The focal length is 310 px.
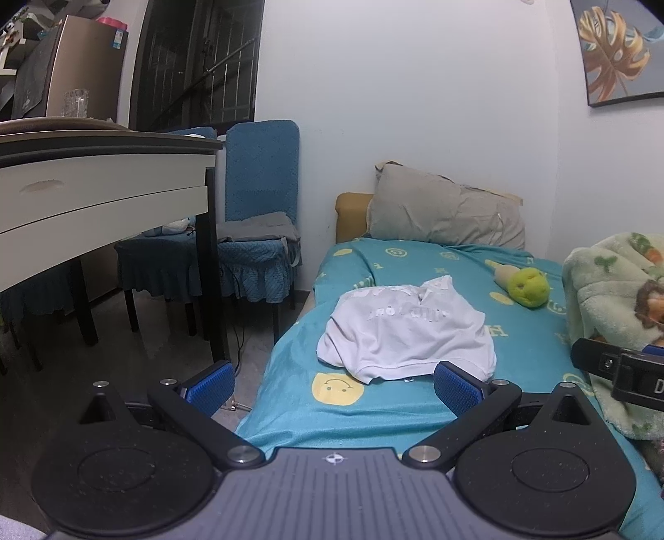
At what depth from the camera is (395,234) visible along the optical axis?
1203mm

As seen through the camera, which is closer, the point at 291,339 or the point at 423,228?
the point at 291,339

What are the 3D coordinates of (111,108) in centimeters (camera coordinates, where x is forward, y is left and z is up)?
(125.9, 136.5, 110.3)

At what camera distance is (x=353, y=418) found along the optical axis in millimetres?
332

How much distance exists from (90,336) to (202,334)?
0.564 m

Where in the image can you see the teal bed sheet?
[374,411]

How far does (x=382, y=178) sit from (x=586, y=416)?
1286 mm

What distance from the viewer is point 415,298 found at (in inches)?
19.97

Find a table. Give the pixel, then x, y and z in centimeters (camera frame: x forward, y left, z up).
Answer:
(96, 200), at (38.6, 40.2, 15.0)

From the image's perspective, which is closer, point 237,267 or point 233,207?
point 237,267

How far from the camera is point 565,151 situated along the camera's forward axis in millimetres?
1103

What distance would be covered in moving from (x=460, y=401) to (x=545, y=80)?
176.6 cm

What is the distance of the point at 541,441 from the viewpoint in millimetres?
55

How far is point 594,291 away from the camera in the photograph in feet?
1.261

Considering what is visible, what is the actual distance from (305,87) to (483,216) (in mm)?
992

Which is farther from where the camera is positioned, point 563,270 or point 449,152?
point 449,152

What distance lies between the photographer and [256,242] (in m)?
1.057

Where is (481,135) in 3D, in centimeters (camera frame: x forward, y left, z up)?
(120.3, -68.2, 72.0)

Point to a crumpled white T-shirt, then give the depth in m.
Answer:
[405,332], 0.452 m

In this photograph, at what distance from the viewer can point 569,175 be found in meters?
1.098
